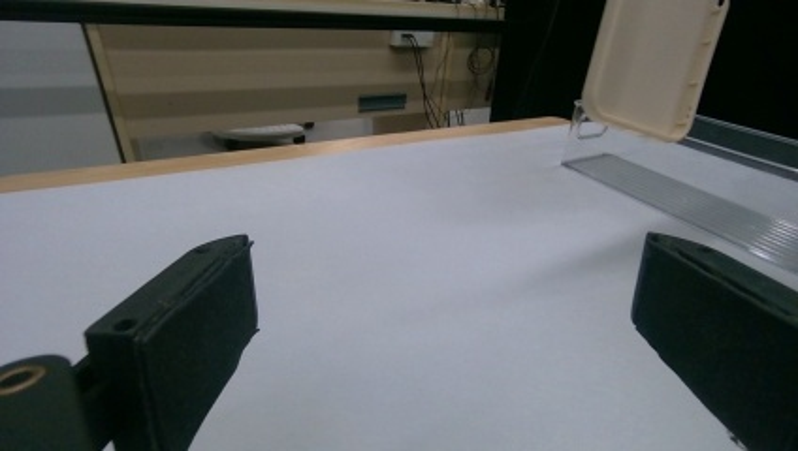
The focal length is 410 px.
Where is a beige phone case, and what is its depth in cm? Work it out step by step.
Pixel: (657, 32)
Edges: (597, 43), (706, 73)
Size in the image = √((706 - 597)² + (73 - 43)²) = 113 px
Physical size ≈ 6.7 cm
Depth = focal length · physical size / size in the image = 410 · 6.7 / 113 = 24.3 cm
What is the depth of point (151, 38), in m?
1.161
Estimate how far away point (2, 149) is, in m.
1.098
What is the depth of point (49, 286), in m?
0.241
